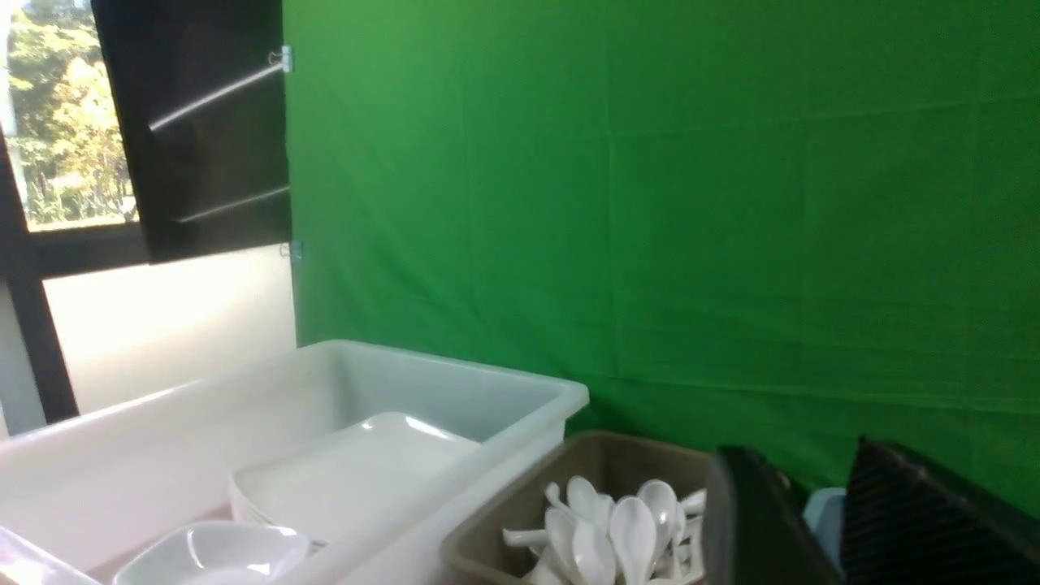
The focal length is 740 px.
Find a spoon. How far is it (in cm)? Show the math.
Position in the image: (634, 529)
Edge pixels: (611, 540), (656, 540)
Span in the image = 656 − 611 = 45 px
Physical span ≈ 3.9 cm
Depth = focal length × physical span ÷ span in the image = 740 × 3.9 ÷ 45 = 64.1 cm
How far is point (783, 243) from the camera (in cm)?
70.6
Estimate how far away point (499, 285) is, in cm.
87.8
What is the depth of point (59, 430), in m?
0.686
